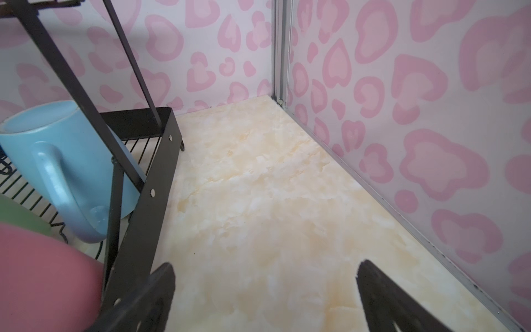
Question: Is the dish rack @ x=143, y=186 leftwards compared to the claw?
Answer: Yep

Question: Approach-axis distance from fingertips to the dish rack @ x=143, y=186, please. (in centimetres) Leave out the unit.
Answer: 9

